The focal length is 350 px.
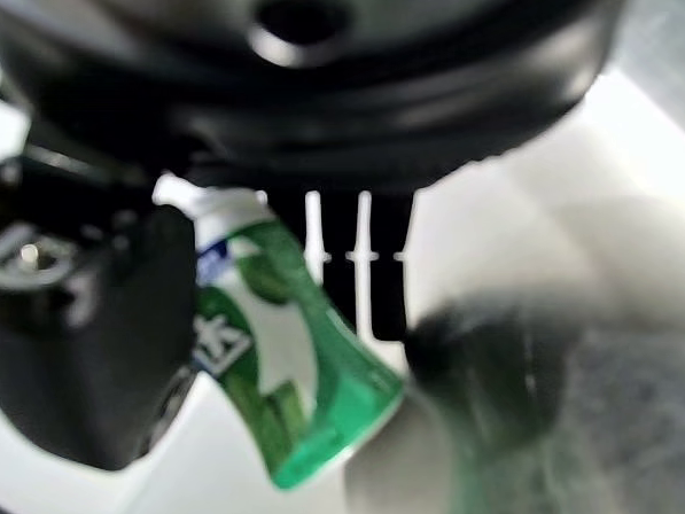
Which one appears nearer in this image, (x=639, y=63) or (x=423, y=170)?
(x=423, y=170)

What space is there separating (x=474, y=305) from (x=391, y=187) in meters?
0.104

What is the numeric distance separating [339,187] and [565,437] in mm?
97

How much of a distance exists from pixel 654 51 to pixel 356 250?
118 millimetres

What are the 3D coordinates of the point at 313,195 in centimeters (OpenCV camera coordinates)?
(-1.0, -2.0, 11.5)

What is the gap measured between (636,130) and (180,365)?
158 mm

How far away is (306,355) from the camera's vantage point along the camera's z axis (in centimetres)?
7.9

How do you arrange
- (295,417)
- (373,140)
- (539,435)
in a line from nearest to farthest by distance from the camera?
(373,140) → (295,417) → (539,435)

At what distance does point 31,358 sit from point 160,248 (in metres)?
0.023

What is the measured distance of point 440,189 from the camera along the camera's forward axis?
169mm

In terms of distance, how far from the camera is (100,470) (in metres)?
0.065

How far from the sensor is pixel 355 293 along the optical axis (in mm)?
132

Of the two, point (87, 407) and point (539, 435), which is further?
point (539, 435)

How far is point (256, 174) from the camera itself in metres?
0.064

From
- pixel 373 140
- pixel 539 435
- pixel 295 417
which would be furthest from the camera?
pixel 539 435

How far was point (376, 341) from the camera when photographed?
0.472 ft

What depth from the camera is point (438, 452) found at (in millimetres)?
118

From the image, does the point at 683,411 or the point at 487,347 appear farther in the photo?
the point at 487,347

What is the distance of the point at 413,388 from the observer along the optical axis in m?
0.135

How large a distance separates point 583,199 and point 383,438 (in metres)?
0.134

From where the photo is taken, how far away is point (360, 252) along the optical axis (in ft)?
0.444

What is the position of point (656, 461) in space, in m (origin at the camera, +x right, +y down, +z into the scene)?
(0.078, 0.051, 0.086)

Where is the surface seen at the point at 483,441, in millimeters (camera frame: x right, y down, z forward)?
(45, 59, 112)
